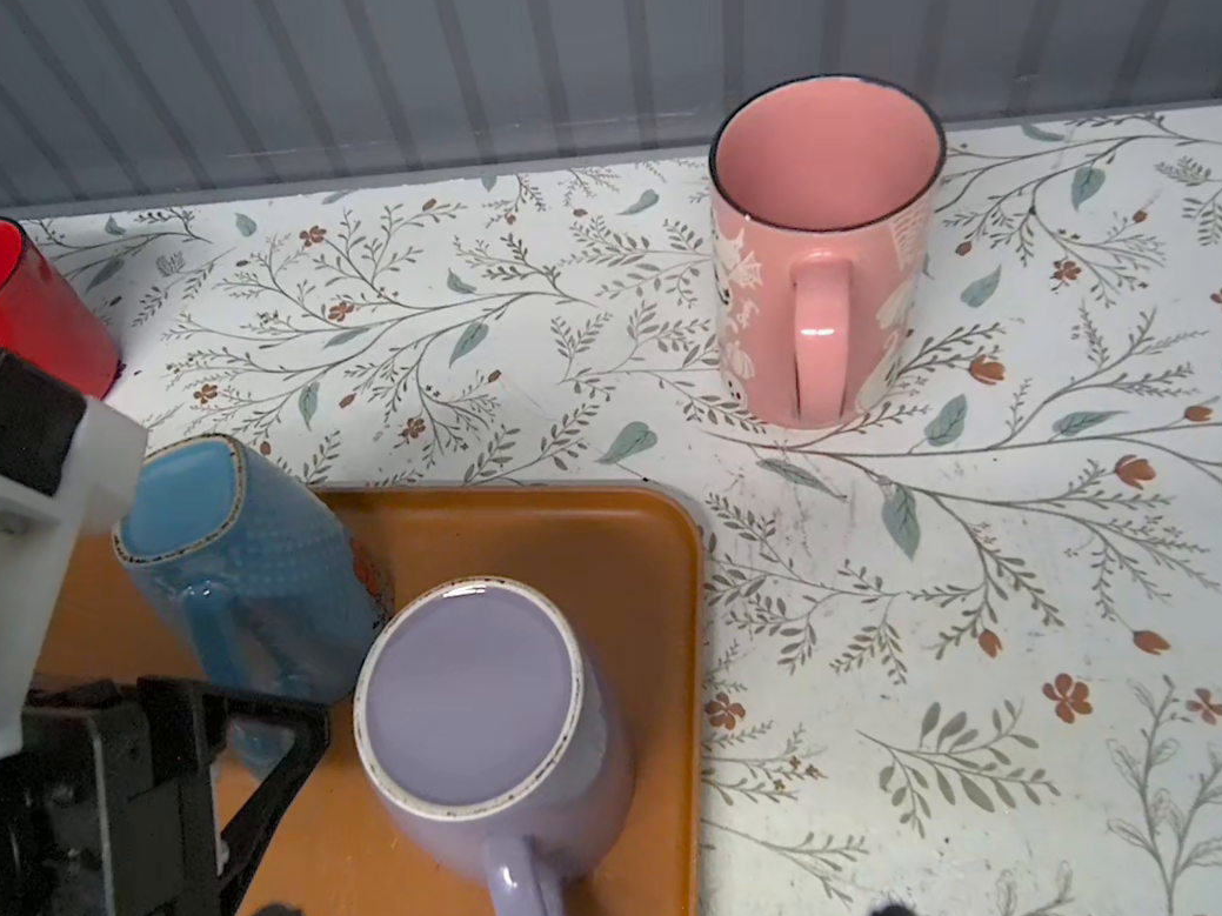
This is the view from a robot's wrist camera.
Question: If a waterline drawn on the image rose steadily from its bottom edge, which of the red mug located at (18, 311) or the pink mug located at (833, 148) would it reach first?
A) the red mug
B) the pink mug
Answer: A

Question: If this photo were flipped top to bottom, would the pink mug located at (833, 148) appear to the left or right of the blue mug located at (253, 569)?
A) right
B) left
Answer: A

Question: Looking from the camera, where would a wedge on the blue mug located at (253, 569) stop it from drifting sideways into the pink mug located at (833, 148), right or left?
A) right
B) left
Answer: A

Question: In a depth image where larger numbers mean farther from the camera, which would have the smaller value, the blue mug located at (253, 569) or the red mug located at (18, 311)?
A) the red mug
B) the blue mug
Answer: B

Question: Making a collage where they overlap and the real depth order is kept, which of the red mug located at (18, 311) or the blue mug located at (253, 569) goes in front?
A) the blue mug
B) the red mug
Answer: A

